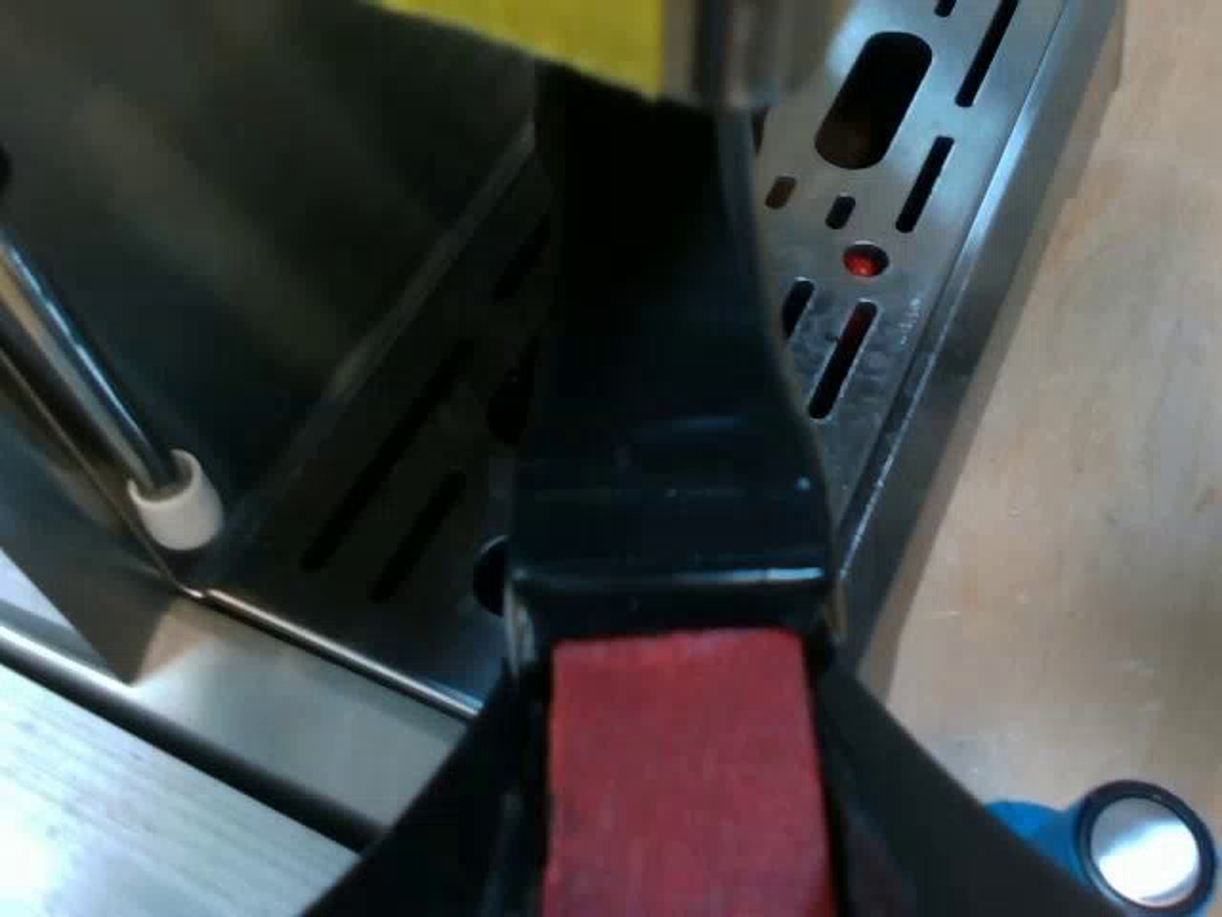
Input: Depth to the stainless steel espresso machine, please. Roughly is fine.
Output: 22 centimetres
